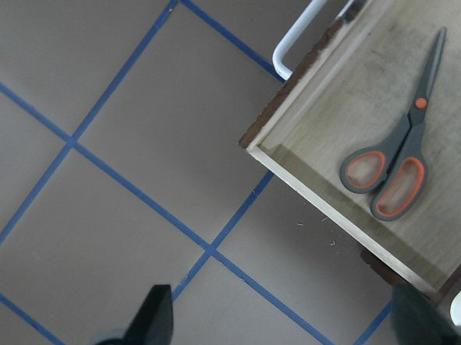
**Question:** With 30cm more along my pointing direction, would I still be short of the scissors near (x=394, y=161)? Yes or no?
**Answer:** no

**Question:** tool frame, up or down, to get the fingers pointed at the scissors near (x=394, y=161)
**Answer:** up

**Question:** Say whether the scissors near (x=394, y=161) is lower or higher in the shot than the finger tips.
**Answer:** higher

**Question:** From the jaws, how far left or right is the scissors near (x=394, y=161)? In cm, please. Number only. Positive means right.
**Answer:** 12.3

